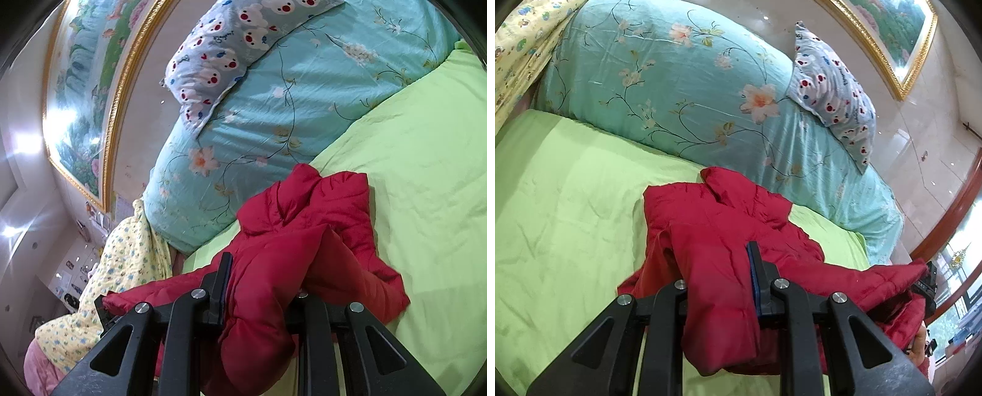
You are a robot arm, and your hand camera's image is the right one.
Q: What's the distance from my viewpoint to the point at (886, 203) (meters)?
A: 0.856 meters.
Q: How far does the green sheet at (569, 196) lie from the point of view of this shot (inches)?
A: 9.5 inches.
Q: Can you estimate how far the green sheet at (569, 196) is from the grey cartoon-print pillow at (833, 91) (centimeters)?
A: 70.0 centimeters.
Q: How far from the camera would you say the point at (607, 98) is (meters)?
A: 0.322 meters.
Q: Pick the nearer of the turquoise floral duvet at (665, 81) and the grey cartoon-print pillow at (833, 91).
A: The turquoise floral duvet.
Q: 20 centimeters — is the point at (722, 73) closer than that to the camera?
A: No.
